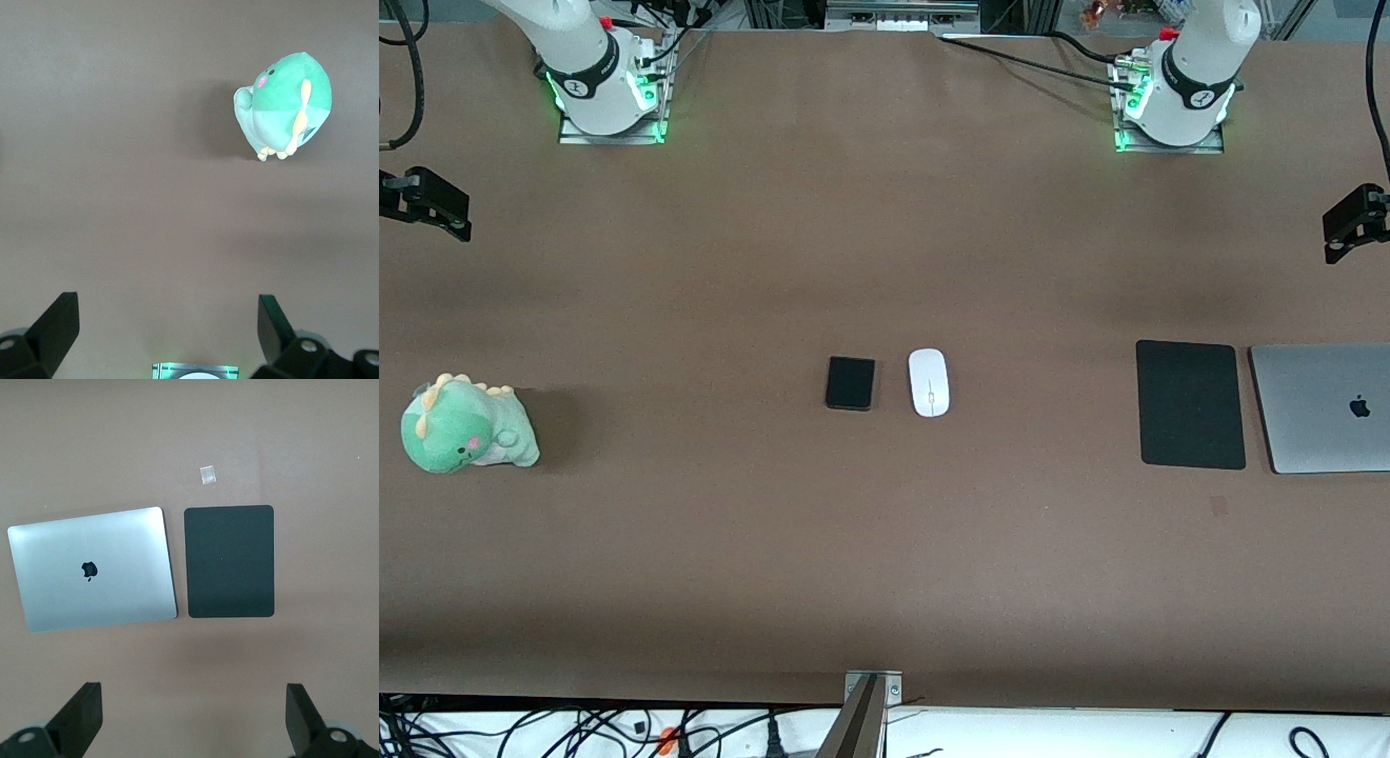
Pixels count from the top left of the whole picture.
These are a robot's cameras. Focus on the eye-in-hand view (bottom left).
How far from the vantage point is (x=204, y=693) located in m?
0.624

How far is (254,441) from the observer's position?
1.788 ft

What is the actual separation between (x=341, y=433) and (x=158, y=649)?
52.2cm

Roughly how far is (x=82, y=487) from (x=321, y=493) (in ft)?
1.439

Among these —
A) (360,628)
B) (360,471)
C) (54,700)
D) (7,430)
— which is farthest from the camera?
(54,700)

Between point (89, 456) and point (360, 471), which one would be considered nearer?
point (360, 471)

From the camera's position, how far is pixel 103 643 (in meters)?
0.641

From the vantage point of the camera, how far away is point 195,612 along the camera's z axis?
1.981ft

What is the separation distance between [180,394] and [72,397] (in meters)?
0.197

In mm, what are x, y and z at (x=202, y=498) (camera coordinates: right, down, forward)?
(24, -126, 572)

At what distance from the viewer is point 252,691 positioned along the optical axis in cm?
60.9

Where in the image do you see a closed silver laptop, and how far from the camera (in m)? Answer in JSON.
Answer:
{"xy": [91, 569], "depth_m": 0.612}

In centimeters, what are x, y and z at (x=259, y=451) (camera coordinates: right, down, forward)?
(12.4, -20.7, 54.6)

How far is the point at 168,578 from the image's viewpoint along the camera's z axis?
0.593m

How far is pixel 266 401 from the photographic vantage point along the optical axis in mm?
533

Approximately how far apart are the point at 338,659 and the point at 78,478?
1.964 ft

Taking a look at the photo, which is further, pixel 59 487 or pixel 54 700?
pixel 54 700

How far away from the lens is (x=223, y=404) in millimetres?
545
